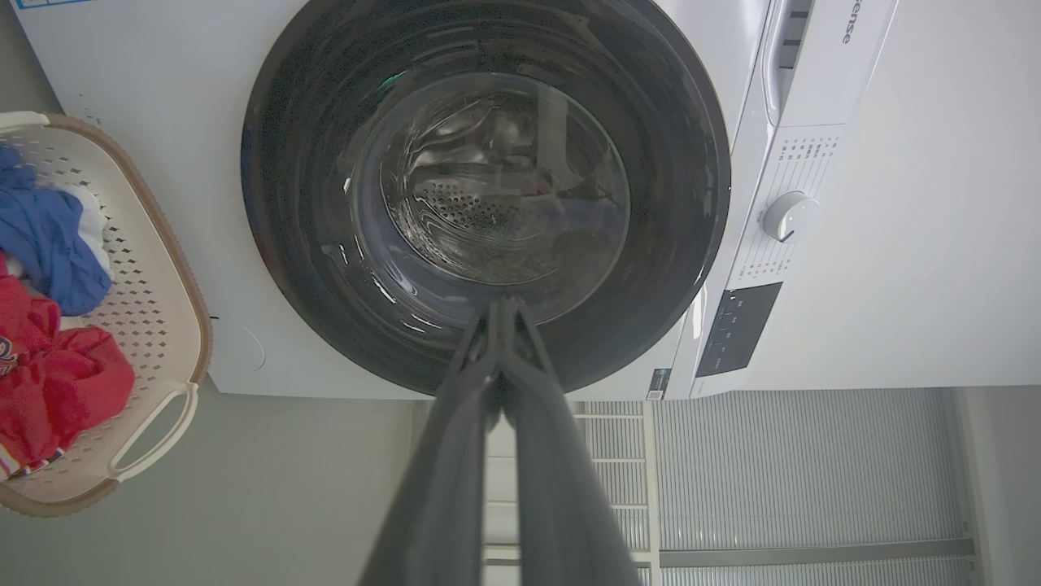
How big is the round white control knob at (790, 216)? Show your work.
Physical size ≈ 5.8 cm
Endpoints: (778, 241), (802, 193)
Size in pixels = √((802 - 778)² + (241 - 193)²) = 54 px
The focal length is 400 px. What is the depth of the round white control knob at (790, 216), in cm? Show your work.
Depth = focal length × physical size / size in pixels = 400 × 5.8 / 54 = 43.0 cm
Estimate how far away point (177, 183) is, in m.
0.437
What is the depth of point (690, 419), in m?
2.267
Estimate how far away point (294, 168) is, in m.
0.395
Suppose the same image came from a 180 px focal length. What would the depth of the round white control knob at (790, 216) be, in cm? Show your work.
Depth = focal length × physical size / size in pixels = 180 × 5.8 / 54 = 19.3 cm
